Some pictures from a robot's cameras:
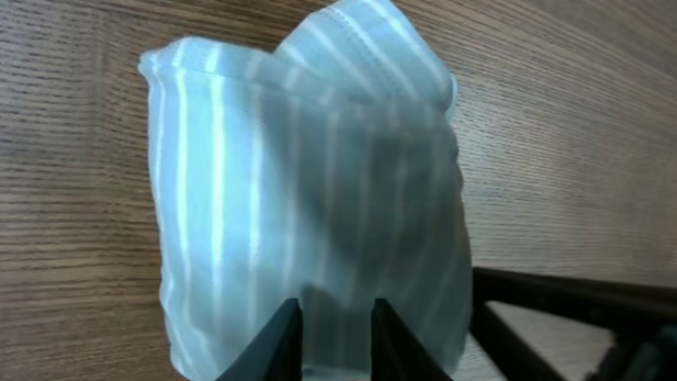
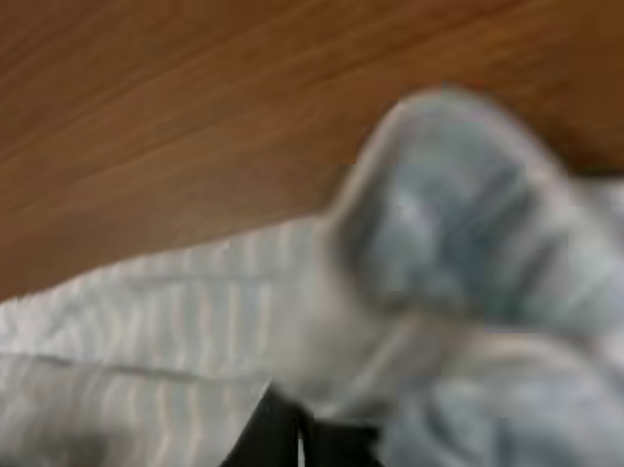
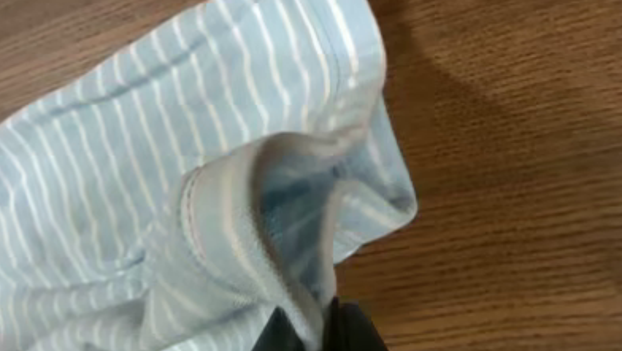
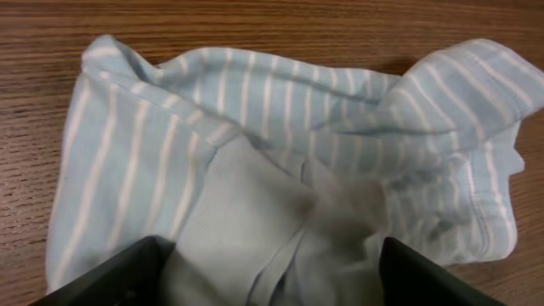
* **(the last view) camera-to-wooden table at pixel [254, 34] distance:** 12.6 cm.
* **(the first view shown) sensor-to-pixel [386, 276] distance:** 10.7 cm.
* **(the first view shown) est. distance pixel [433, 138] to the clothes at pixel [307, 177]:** 3.9 cm.
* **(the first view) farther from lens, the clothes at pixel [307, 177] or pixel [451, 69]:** Pixel [451, 69].
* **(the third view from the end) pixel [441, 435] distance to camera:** 9.3 cm.
